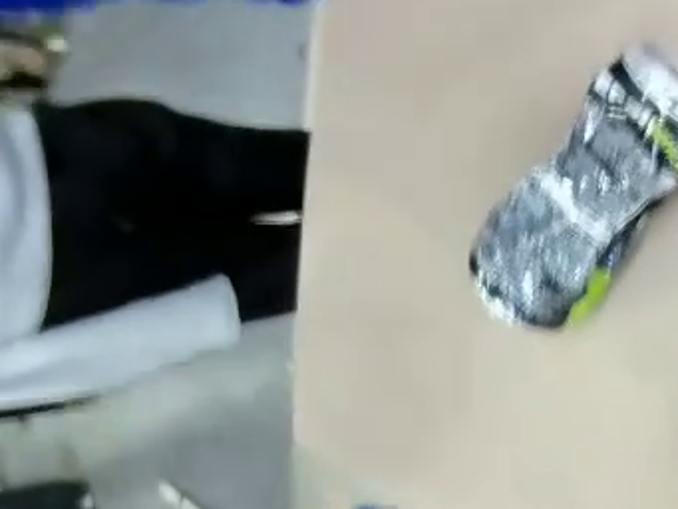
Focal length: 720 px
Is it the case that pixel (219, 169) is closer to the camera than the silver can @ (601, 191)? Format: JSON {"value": false}
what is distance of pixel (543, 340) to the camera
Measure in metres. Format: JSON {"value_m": 0.356}
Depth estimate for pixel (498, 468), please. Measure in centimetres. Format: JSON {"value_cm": 38.6}
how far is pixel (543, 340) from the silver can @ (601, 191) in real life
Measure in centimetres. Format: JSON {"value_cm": 10.3}
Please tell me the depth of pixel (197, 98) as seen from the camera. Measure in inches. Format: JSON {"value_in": 87.3}
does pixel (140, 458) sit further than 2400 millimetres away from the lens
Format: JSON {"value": true}
